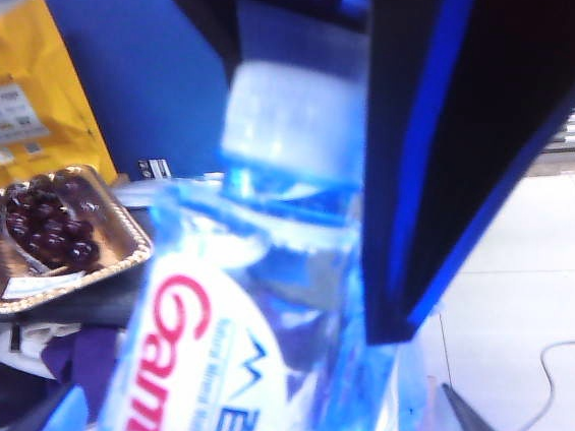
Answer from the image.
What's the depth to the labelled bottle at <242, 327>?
7.1 centimetres
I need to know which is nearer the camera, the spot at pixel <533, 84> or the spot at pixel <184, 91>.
The spot at pixel <533, 84>
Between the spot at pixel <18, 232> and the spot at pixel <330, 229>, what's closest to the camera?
The spot at pixel <330, 229>
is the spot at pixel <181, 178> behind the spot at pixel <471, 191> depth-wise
Yes
